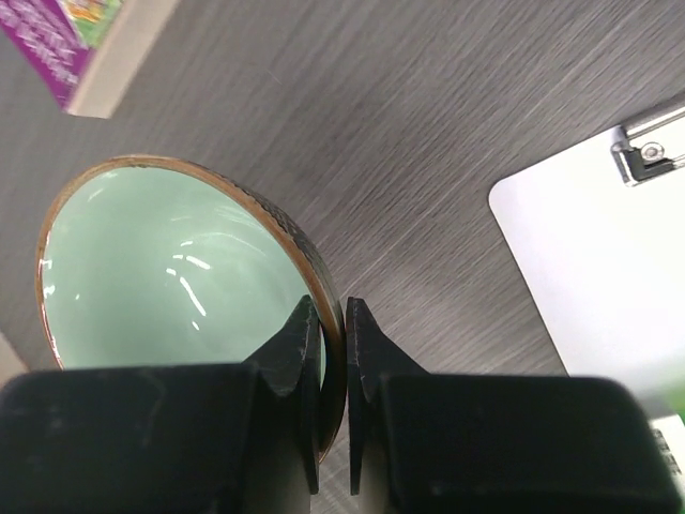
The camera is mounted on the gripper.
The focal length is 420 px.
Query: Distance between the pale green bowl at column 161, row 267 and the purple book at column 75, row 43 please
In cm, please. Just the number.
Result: 18.7
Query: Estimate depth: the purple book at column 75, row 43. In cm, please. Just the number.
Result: 25.1
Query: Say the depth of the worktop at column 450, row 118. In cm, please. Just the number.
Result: 21.7
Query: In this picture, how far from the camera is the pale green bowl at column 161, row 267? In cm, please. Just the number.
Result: 15.8
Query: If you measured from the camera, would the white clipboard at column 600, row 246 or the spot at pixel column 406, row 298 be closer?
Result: white clipboard at column 600, row 246
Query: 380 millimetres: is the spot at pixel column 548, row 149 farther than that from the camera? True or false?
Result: False.
